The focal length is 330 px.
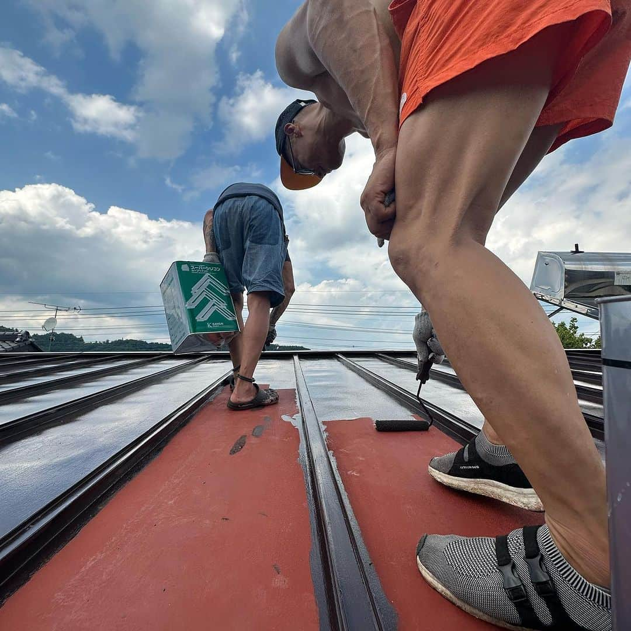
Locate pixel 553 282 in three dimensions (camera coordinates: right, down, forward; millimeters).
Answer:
(4451, -617, 6215)

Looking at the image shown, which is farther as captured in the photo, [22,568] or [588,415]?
[588,415]

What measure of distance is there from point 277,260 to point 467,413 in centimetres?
119

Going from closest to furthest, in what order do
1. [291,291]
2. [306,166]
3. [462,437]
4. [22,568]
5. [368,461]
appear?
[22,568]
[368,461]
[462,437]
[306,166]
[291,291]

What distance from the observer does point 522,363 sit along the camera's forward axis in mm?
477

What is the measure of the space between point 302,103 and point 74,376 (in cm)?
236

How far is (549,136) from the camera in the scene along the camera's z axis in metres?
0.77

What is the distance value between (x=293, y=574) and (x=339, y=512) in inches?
7.1

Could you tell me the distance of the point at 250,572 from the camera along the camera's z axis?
1.90ft

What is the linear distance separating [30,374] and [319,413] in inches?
97.1

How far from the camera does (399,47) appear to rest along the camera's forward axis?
780 millimetres

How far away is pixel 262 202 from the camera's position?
6.08 feet

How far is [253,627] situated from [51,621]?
11.8 inches

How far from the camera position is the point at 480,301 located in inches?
20.3

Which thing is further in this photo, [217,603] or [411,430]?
[411,430]

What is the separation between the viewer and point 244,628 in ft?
1.56

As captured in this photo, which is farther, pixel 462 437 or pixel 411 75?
pixel 462 437

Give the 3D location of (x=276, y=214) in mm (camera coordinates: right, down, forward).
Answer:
(-222, -576, 1898)

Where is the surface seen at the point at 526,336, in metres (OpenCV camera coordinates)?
(0.31, 0.03, 0.49)

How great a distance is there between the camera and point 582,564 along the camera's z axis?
429mm

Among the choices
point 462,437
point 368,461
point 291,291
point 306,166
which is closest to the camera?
point 368,461

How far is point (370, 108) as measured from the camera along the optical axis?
74 centimetres

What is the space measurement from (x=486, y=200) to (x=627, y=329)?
390mm
